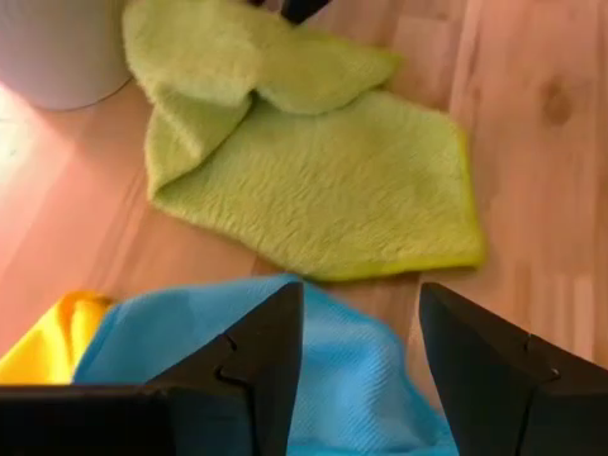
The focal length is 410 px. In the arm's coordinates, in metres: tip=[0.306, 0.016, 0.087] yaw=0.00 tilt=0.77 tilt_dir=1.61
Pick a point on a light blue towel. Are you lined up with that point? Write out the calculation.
Light blue towel: pixel (362, 412)
Spot straight below the gripper: (361, 349)
Offset right in the picture ≈ 0.000 m
Offset up in the picture ≈ -0.026 m
Picture right, in the arm's axes = (cos(yaw), sin(yaw)) = (cos(0.00), sin(0.00)) = (1.000, 0.000)
Picture up, in the arm's axes = (-sin(yaw), cos(yaw)) = (0.000, 1.000)
Move = offset right × picture right + offset up × picture up = 0.000 × (1.000, 0.000) + (-0.026) × (0.000, 1.000) = (0.000, -0.026) m
New position = tip + move = (0.306, 0.016) + (0.000, -0.026) = (0.306, -0.010) m
Length of the move = √(0.000² + (-0.026)²) = 0.026 m
Lined up (within 0.02 m)? 0.026 ≥ 0.02, so no
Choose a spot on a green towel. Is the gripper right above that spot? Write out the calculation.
Green towel: pixel (304, 164)
Spot straight below the gripper: (361, 349)
Offset right in the picture ≈ -0.029 m
Offset up in the picture ≈ 0.107 m
Picture right, in the arm's axes = (cos(yaw), sin(yaw)) = (cos(0.00), sin(0.00)) = (1.000, 0.000)
Picture up, in the arm's axes = (-sin(yaw), cos(yaw)) = (0.000, 1.000)
Move = offset right × picture right + offset up × picture up = -0.029 × (1.000, 0.000) + 0.107 × (0.000, 1.000) = (-0.029, 0.107) m
New position = tip + move = (0.306, 0.016) + (-0.029, 0.107) = (0.277, 0.123) m
Length of the move = √((-0.029)² + 0.107²) = 0.111 m
Lined up (within 0.02 m)? 0.111 ≥ 0.02, so no
